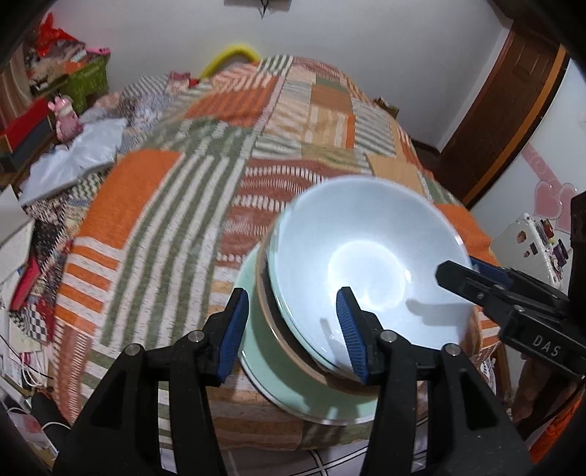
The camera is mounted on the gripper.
Q: Please compare the point at 125,238 and the point at 307,282 and say which is nearer to the camera.
A: point at 307,282
Q: What's the depth to the pale green plate at 271,370 in inches?
A: 5.3
Q: From where the camera sits, does the white bowl at 370,271 lie nearer than the brown-rimmed bowl at 289,352? Reply YES or NO.
A: NO
Q: I'd like the distance from the camera to the point at 381,279. Give it in inches.
A: 6.5
